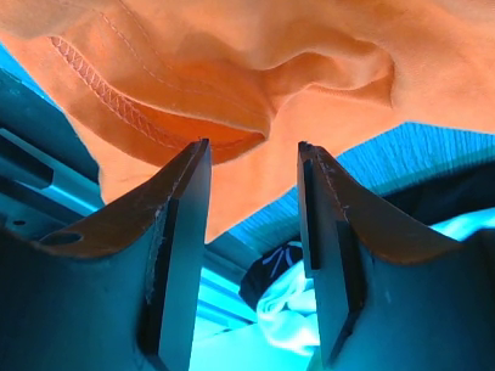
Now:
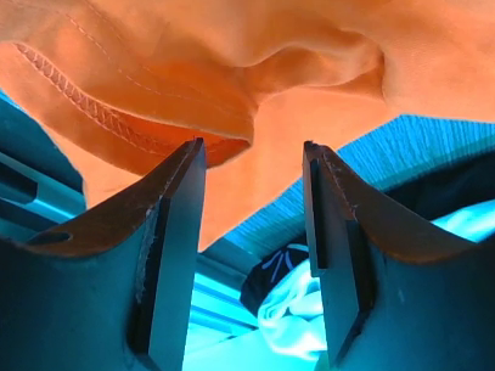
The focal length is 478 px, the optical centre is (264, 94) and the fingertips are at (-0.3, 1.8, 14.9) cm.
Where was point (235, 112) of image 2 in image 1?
[251, 109]
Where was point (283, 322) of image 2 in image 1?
[281, 317]
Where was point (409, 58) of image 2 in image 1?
[418, 69]
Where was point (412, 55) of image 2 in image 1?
[421, 66]
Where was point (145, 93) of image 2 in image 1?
[166, 88]
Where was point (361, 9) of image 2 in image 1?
[375, 20]
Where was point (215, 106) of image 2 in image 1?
[233, 103]
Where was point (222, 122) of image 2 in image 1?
[239, 117]
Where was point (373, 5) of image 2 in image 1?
[387, 18]
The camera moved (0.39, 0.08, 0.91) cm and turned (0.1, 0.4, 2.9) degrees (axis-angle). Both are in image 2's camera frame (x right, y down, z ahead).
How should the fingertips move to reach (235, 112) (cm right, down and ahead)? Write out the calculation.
Match in image 1: (251, 109)
Lens distortion: small
Without the rotation = (251, 109) rotated by (-0.1, -0.4, -2.9) degrees = (248, 111)
Shift in x = 248 − 235 = 13 px
Pixels from centre = 248 − 264 = -16 px
Depth = (focal length × move right − pixels from centre × move ahead) ÷ shift = (478 × 0.39 − (-16) × 0.91) ÷ 13 = (186.42 − (-14.56)) ÷ 13 = 200.98 ÷ 13 = 15.5 cm
Right of the camera = (x − centre x) × depth ÷ focal length = (235 − 264) × 15.5 ÷ 478 = -0.9 cm
Down from the camera = (y − centre y) × depth ÷ focal length = (112 − 94) × 15.5 ÷ 478 = 0.6 cm
Offset = (right, down, depth) − fingertips = (-0.9, 0.6, 15.5) − (-0.3, 1.8, 14.9) = (-0.6, -1.2, 0.6) cm
Between the fingers? maybe
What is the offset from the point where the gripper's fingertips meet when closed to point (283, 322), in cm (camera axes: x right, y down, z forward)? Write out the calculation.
Match in image 1: (281, 317)
Lens distortion: small
Without the rotation = (281, 317) rotated by (-0.1, -0.4, -2.9) degrees = (289, 317)
Shift in x = 289 − 283 = 6 px, too small to triangulate
Estimated depth ≈ 29.9 cm
Right of the camera = (x − centre x) × depth ÷ focal length = (283 − 264) × 29.9 ÷ 478 = 1.2 cm
Down from the camera = (y − centre y) × depth ÷ focal length = (322 − 94) × 29.9 ÷ 478 = 14.3 cm
Offset = (right, down, depth) − fingertips = (1.2, 14.3, 29.9) − (-0.3, 1.8, 14.9) = (1.5, 12.5, 15.0) cm
Between the fingers? no
